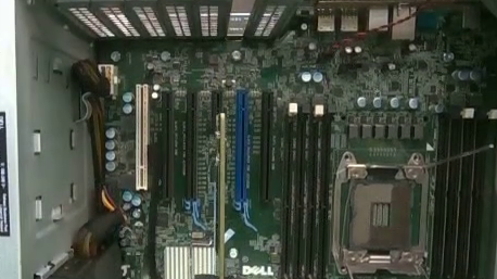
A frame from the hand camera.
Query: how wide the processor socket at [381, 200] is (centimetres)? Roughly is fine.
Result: 8
